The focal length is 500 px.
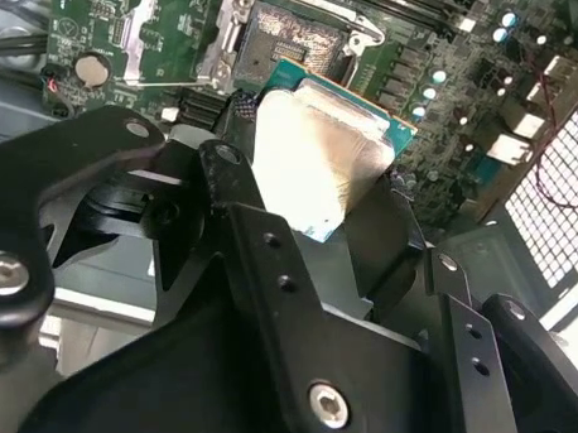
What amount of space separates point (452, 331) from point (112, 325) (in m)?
0.18

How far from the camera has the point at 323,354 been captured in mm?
70

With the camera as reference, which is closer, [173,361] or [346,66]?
[173,361]

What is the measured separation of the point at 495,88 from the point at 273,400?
0.30 meters

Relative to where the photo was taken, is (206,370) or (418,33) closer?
(206,370)

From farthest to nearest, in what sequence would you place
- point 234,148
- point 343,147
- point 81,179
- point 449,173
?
point 449,173
point 343,147
point 234,148
point 81,179

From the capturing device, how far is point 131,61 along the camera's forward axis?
259 millimetres

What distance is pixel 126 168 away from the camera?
9.6cm

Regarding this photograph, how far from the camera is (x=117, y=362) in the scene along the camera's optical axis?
0.07 metres

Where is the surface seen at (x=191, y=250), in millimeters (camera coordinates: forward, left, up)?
(100, 20, -7)

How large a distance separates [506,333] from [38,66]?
33.2cm

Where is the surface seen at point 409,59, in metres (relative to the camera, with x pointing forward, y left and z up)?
(0.302, -0.073, 0.096)

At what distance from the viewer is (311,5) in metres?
0.28

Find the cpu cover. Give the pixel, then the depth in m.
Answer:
(174,33), 0.297 m

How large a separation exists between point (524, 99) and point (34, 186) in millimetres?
303

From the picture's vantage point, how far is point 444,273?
115mm

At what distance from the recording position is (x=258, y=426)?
0.07 meters

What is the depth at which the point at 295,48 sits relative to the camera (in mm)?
300
